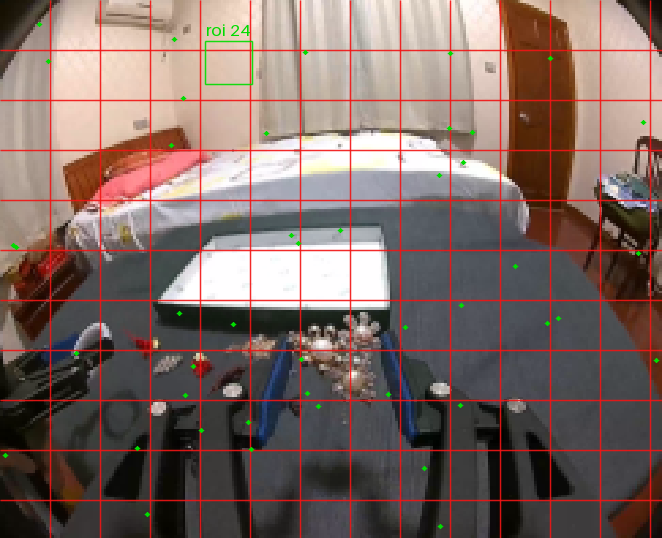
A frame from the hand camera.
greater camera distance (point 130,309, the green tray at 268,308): Point 130,309.
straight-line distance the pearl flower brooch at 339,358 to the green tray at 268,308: 7.1 inches.
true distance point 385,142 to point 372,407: 53.3 inches.
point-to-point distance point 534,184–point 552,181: 9.6 inches.
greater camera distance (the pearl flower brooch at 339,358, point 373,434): Point 373,434.
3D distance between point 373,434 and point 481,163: 35.5 inches.
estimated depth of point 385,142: 49.9 inches.
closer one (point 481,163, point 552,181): Point 481,163.
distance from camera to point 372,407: 8.2 inches.
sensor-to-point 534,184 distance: 69.6 inches.
